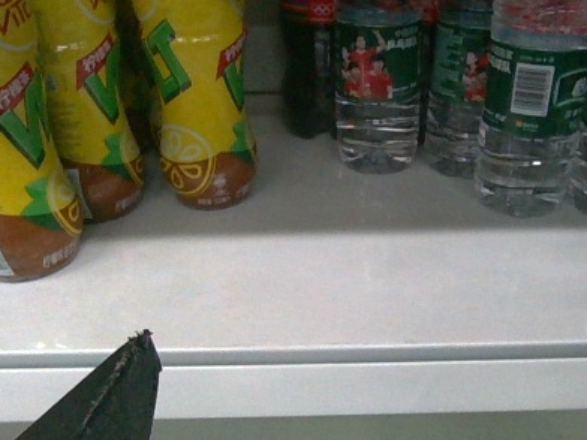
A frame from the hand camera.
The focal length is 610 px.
estimated depth of point <385, 121>: 44.8 cm
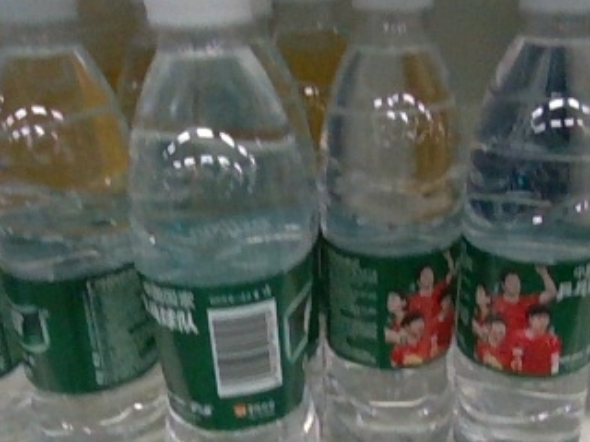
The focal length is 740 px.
estimated depth of point <500, 293>: 29.7 cm
